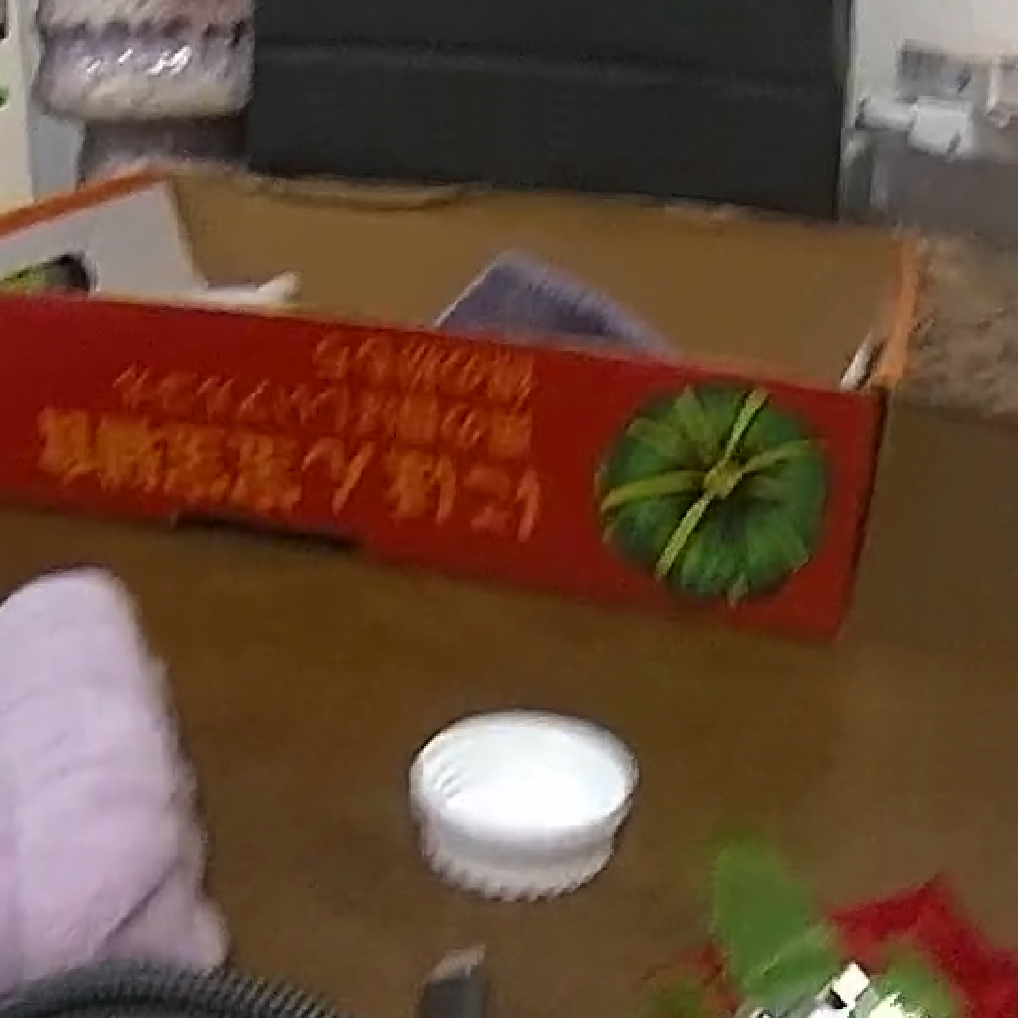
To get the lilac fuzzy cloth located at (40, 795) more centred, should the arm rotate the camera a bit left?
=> yes
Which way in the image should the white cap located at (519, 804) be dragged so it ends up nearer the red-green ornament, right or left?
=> right
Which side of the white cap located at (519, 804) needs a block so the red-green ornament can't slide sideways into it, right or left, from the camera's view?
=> right
